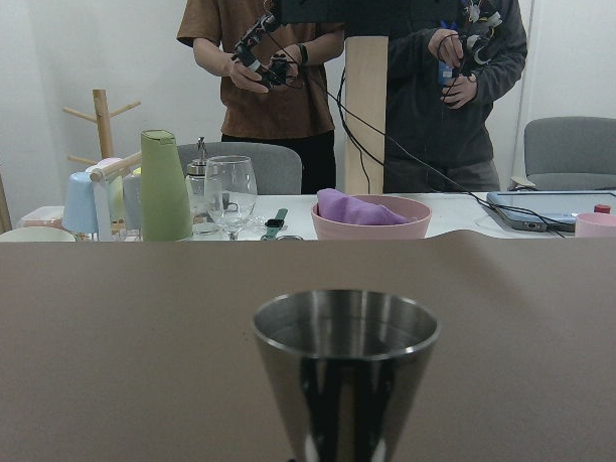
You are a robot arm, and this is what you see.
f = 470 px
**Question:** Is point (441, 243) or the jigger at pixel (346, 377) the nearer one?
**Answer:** The jigger at pixel (346, 377).

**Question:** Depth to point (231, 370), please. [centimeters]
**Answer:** 33 cm.

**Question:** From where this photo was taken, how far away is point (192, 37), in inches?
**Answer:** 59 in.

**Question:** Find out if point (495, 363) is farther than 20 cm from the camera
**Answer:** Yes.

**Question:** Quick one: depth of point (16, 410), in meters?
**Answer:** 0.29 m.

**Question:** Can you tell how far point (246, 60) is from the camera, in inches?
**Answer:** 52 in.

